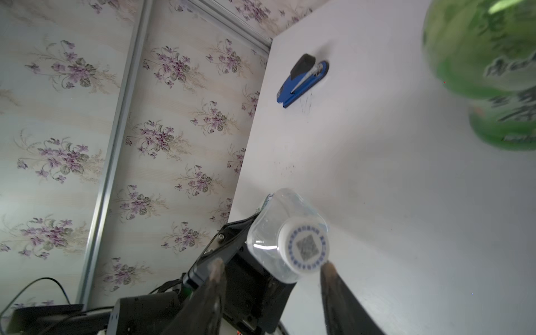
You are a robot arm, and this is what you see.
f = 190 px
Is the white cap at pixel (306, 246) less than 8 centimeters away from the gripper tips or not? Yep.
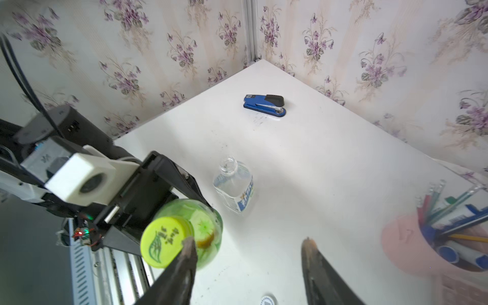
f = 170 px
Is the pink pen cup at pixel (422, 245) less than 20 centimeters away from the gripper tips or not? Nope.
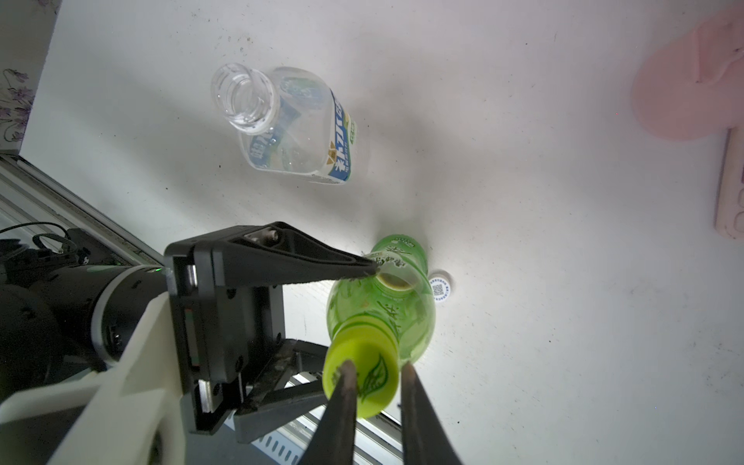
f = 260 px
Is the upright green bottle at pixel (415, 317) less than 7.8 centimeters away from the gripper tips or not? Yep.
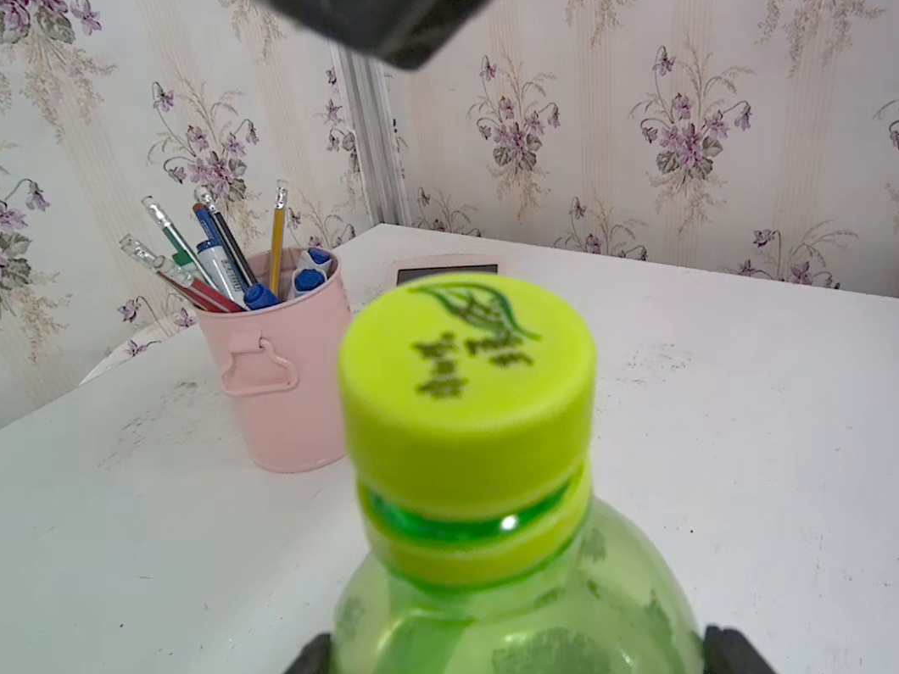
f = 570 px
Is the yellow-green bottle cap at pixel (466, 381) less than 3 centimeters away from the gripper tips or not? Nope.
